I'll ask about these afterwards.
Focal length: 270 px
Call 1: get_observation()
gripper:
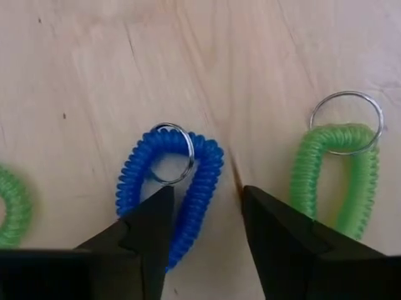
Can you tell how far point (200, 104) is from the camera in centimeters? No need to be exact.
12

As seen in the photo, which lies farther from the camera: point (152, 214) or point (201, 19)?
point (201, 19)

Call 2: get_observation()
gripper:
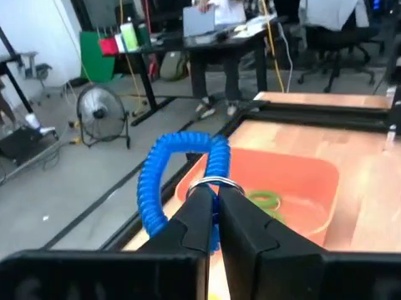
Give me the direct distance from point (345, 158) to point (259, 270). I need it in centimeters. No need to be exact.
52

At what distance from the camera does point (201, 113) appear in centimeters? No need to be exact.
289

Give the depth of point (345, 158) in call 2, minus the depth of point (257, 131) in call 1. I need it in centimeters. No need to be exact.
39

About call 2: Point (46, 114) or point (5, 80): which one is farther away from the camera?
point (46, 114)

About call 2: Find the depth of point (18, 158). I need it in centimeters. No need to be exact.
274

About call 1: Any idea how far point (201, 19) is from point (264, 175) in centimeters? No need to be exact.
7

